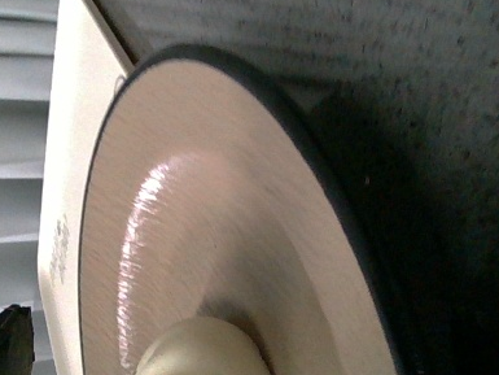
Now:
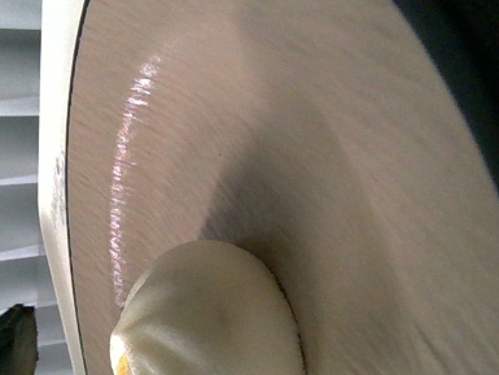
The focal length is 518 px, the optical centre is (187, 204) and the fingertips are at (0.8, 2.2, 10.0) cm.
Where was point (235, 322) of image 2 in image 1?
out of view
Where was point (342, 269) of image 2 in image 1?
[308, 347]
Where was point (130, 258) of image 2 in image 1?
[135, 325]
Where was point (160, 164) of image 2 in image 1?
[164, 247]
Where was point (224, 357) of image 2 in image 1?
out of view
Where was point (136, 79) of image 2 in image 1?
[147, 179]
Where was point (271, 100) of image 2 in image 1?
[256, 215]
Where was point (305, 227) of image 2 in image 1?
[280, 311]
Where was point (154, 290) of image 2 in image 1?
[163, 358]
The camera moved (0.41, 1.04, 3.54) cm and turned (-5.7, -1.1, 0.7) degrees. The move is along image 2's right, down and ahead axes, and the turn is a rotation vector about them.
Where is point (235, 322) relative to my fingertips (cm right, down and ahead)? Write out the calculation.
In image 1: out of view, so can't triangulate
Depth by eye ≈ 11.5 cm
Right of the camera = (x − centre x) × depth / focal length = (235 − 187) × 11.5 / 518 = 1.1 cm
Down from the camera = (y − centre y) × depth / focal length = (322 − 204) × 11.5 / 518 = 2.6 cm
Offset = (right, down, depth) − fingertips = (1.1, 2.6, 11.5) − (0.8, 2.2, 10.0) = (0.3, 0.4, 1.5) cm
Would the fingertips close on that exact spot? maybe
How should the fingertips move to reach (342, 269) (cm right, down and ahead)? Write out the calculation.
In image 1: (308, 347)
Lens distortion: small
With the camera's turn undone = (308, 347) rotated by (5.7, 1.1, -0.7) degrees = (317, 292)
Parallax in x = 317 − 342 = -25 px
Pixels from centre = 317 − 187 = 130 px
Depth = (focal length × move right − pixels from centre × move ahead) / parallax = (518 × 0.41 − 130 × 3.54) / (-25) = (212.38 − 460.2) / (-25) = -247.82 / (-25) = 9.9 cm
Right of the camera = (x − centre x) × depth / focal length = (342 − 187) × 9.9 / 518 = 3.0 cm
Down from the camera = (y − centre y) × depth / focal length = (269 − 204) × 9.9 / 518 = 1.2 cm
Offset = (right, down, depth) − fingertips = (3.0, 1.2, 9.9) − (0.8, 2.2, 10.0) = (2.2, -1.0, -0.1) cm
Would the fingertips close on that exact spot? maybe
